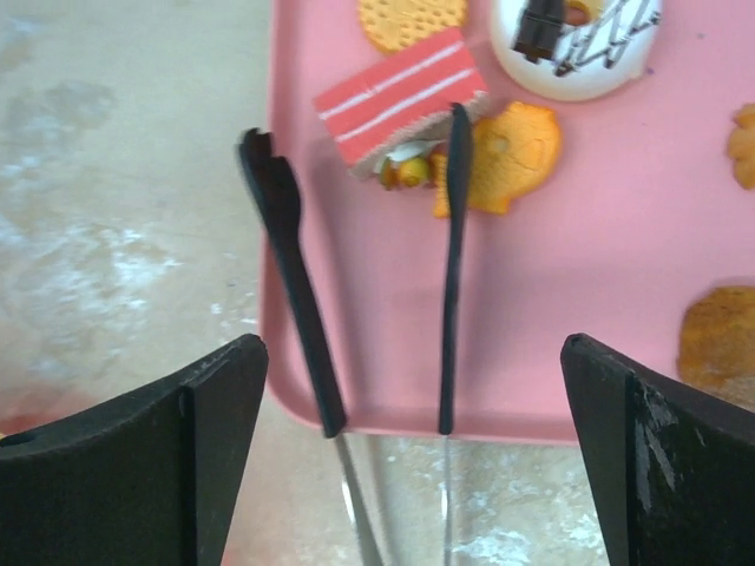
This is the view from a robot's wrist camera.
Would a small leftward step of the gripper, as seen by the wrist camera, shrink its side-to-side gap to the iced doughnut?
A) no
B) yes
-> A
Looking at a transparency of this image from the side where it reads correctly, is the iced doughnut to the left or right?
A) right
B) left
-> A
